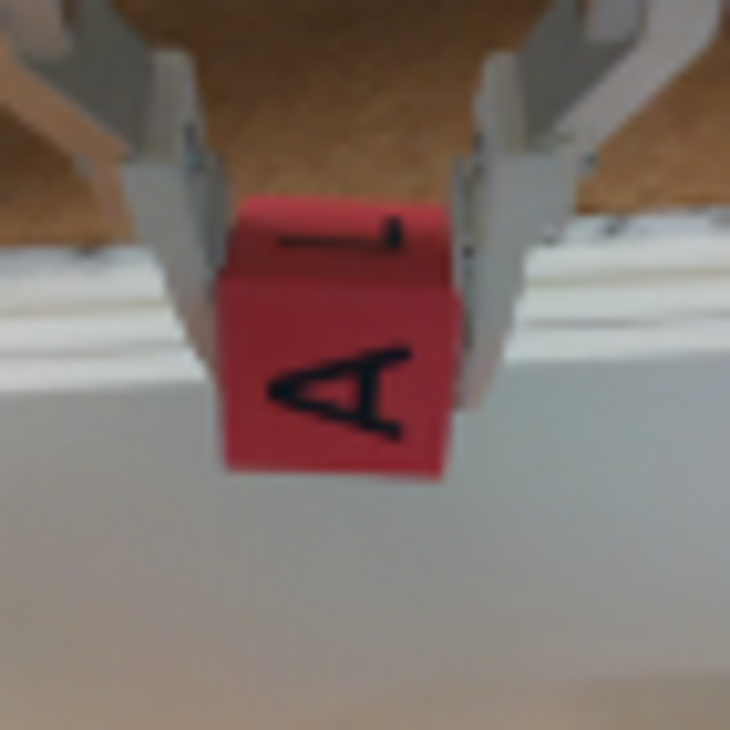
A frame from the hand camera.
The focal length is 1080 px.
closer one? the spot at pixel (251, 87) / the spot at pixel (344, 488)
Reply in plain English.
The spot at pixel (344, 488) is closer to the camera.
distance from camera to the spot at pixel (56, 365), in centimetres? Reply in plain English.
Looks like 28.9 centimeters.
How much distance separates the camera from the spot at pixel (87, 447), in centimetres? Reply in plain English.
It's about 29.6 centimeters away.
